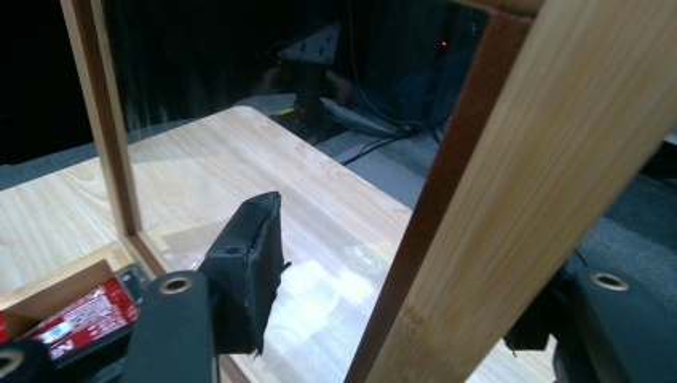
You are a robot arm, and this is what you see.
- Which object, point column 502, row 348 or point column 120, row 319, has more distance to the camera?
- The more distant is point column 502, row 348.
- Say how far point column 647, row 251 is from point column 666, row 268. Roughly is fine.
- It comes to 3 in.
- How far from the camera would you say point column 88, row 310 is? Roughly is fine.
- About 9 in.
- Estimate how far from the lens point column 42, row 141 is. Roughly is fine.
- Depth: 46 in.
